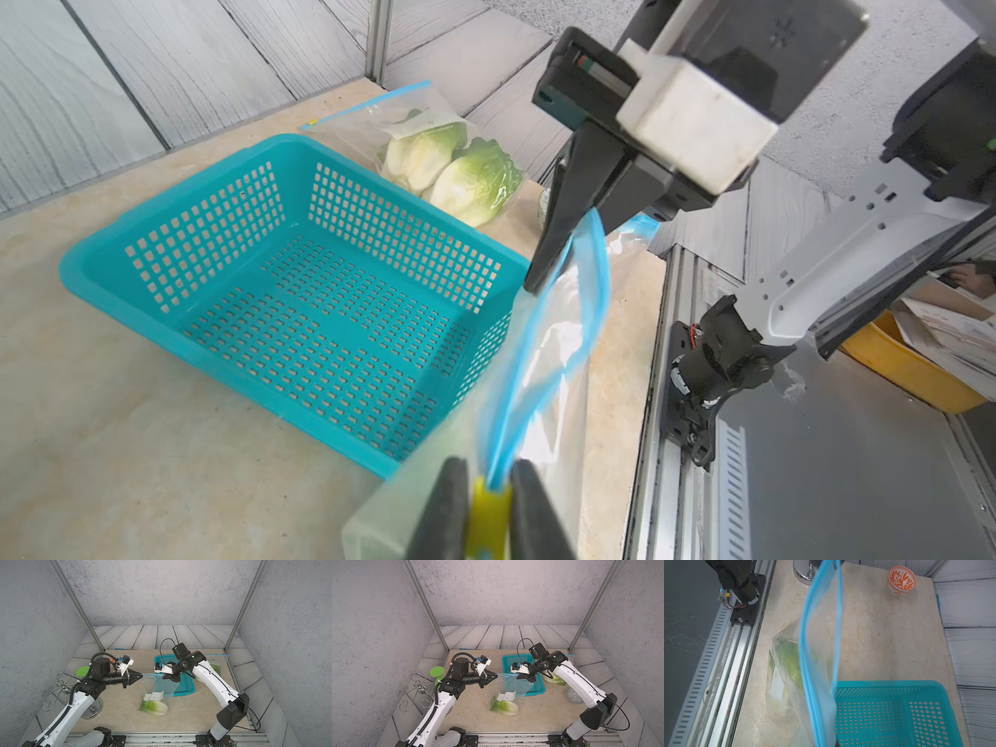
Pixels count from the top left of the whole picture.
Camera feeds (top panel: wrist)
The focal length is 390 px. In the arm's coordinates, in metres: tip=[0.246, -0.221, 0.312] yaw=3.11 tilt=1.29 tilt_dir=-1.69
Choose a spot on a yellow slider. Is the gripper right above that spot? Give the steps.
Yellow slider: at (488, 507)
Where the gripper would land: (478, 471)
Offset right in the picture ≈ -0.001 m
Offset up in the picture ≈ -0.009 m
Picture right, in the arm's axes = (cos(yaw), sin(yaw)) = (cos(3.11), sin(3.11)) = (-1.000, 0.032)
Picture up, in the arm's axes = (-sin(yaw), cos(yaw)) = (-0.032, -1.000)
Move = offset right × picture right + offset up × picture up = -0.001 × (-1.000, 0.032) + (-0.009) × (-0.032, -1.000) = (0.001, 0.009) m
New position = tip + move = (0.246, -0.221) + (0.001, 0.009) = (0.247, -0.212) m
Distance to move = √(0.001² + 0.009²) = 0.009 m
Lined up (within 0.02 m)? 0.009 < 0.02, so yes
